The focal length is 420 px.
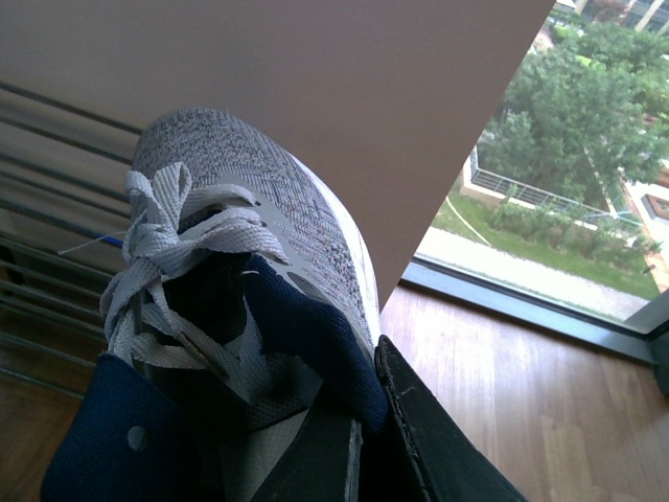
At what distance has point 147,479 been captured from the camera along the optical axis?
0.093 metres

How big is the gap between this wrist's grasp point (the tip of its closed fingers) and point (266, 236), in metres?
0.039

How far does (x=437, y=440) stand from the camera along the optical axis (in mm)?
65

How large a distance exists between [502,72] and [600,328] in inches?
39.71

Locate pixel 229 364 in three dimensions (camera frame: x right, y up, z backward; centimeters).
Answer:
(-2.8, -2.9, -10.9)

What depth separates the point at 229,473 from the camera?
4.15 inches

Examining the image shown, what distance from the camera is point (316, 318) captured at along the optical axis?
0.256 ft

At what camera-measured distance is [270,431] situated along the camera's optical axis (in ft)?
0.341

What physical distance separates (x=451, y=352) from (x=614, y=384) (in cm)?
43.3

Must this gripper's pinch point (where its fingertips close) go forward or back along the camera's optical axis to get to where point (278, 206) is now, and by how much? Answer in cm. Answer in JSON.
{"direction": "forward", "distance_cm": 4.1}

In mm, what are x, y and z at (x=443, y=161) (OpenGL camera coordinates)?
(121, 105, -462)

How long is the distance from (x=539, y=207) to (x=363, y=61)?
0.730m

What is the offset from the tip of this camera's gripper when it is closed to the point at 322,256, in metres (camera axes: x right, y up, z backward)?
(-0.012, 0.022, -0.027)

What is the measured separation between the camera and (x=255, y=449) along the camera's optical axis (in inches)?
4.10

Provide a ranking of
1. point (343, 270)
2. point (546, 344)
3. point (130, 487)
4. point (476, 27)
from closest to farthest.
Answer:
point (130, 487) < point (343, 270) < point (476, 27) < point (546, 344)

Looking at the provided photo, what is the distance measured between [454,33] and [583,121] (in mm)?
575

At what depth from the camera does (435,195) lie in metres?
0.492

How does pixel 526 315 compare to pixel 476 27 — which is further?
pixel 526 315

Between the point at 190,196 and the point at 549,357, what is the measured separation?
1.121 m

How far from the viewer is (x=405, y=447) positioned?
67 millimetres

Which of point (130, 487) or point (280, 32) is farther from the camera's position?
point (280, 32)

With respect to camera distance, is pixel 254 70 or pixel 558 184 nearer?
pixel 254 70

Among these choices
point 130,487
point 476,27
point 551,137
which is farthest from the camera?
point 551,137

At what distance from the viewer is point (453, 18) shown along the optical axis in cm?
37.3

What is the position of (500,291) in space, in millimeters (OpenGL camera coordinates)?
(456, -98, -1145)

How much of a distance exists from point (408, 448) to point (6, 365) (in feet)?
3.017

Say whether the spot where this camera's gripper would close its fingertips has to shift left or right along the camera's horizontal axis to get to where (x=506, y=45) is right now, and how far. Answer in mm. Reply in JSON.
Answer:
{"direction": "right", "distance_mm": 148}
